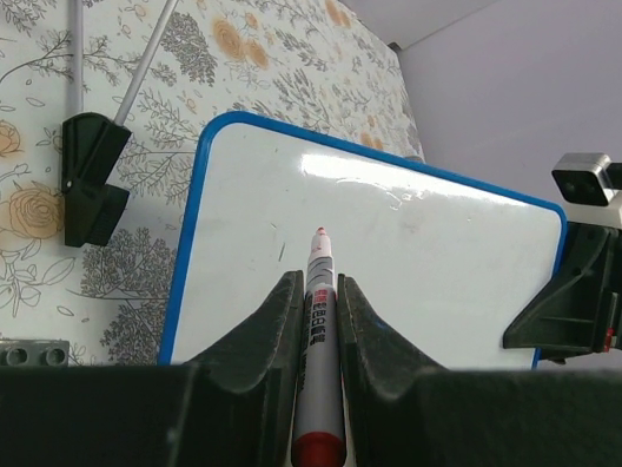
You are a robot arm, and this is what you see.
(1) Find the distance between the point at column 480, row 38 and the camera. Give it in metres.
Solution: Measured from the camera, the point at column 480, row 38 is 0.826 m away.
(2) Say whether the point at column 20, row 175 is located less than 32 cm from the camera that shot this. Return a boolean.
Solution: true
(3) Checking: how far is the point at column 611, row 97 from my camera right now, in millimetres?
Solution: The camera is separated from the point at column 611, row 97 by 712 mm.
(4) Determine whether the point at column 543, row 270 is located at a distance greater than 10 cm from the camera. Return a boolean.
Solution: true
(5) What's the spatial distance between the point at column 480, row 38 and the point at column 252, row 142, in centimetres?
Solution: The point at column 252, row 142 lies at a distance from the point at column 480, row 38 of about 75.0 cm.
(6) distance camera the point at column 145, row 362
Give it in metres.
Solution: The point at column 145, row 362 is at a depth of 0.259 m.
